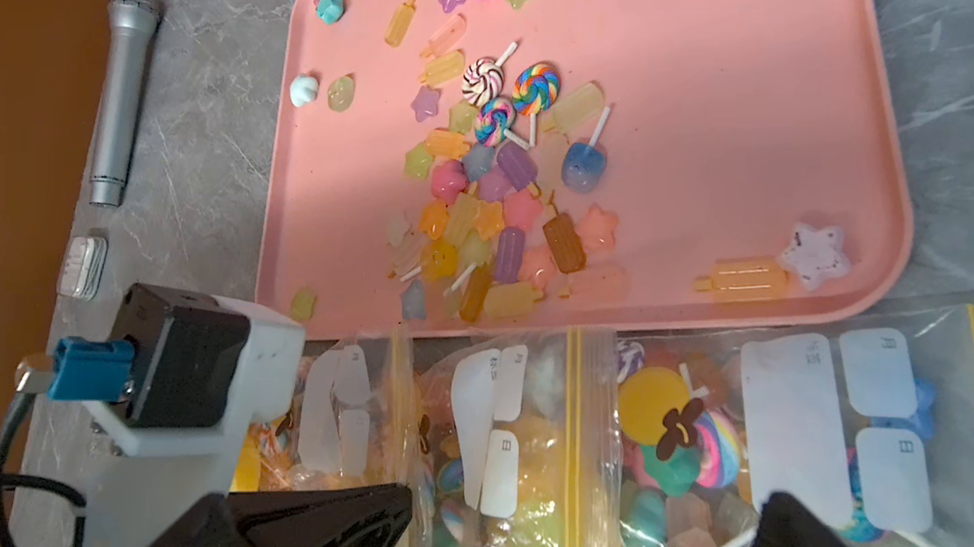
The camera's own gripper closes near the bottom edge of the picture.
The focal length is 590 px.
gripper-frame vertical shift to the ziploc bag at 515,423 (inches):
3.4 down
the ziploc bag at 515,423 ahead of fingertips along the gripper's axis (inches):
4.0
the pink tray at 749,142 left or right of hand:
right
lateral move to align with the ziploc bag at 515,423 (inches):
0.3 to the right
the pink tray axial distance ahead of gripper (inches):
6.7
